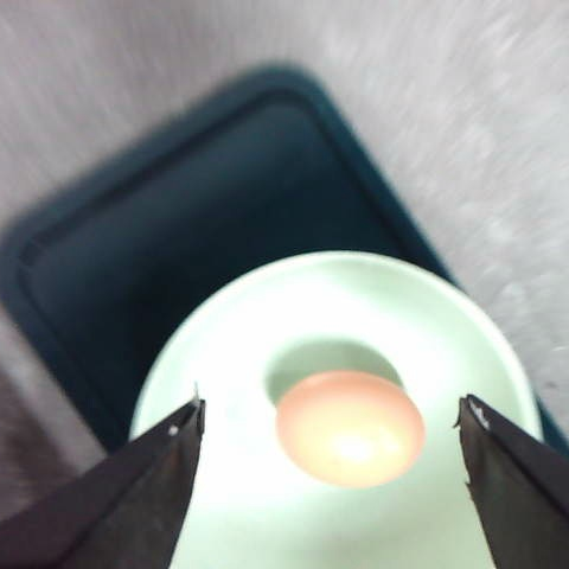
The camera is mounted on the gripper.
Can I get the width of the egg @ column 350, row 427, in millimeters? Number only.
61
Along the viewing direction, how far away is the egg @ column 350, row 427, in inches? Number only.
8.5
